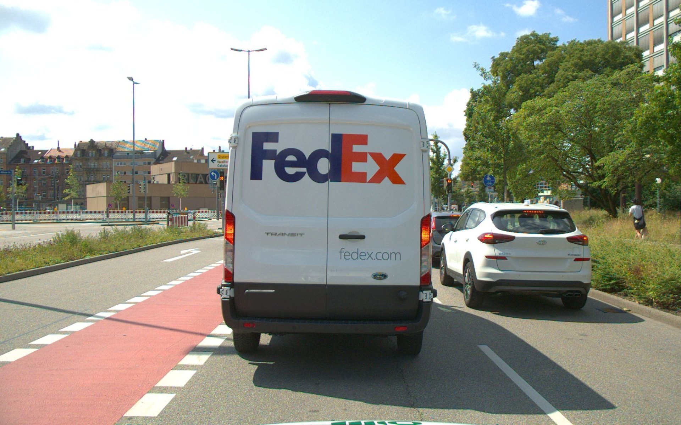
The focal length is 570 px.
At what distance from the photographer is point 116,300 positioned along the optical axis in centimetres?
918

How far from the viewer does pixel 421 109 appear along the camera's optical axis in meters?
5.31

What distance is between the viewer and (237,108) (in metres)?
5.22

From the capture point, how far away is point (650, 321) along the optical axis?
8.19 m

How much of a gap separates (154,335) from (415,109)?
13.2ft

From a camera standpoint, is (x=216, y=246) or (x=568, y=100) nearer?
(x=216, y=246)

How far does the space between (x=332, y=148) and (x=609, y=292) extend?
7.35 meters

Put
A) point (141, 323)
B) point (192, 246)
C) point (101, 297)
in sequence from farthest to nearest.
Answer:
point (192, 246)
point (101, 297)
point (141, 323)

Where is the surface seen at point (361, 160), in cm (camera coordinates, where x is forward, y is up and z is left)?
(520, 42, -14)

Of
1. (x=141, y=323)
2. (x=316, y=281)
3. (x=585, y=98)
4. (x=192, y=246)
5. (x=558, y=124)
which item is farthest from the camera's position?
(x=558, y=124)

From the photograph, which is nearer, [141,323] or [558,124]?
[141,323]

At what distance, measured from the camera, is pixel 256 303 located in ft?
16.9

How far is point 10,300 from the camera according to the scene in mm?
9177

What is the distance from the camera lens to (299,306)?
201 inches

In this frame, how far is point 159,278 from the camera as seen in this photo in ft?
39.7

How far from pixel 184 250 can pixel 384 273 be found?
15.3m

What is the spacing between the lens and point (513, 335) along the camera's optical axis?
721cm

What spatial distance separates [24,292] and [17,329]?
3287 mm

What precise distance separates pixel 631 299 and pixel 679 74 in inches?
431

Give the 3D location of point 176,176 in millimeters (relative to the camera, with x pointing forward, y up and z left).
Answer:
(79584, 4360, 23632)

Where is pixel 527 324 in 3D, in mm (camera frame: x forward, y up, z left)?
(7821, -1502, -2480)

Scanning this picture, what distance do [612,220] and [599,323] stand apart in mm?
21783

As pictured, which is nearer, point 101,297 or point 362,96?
point 362,96
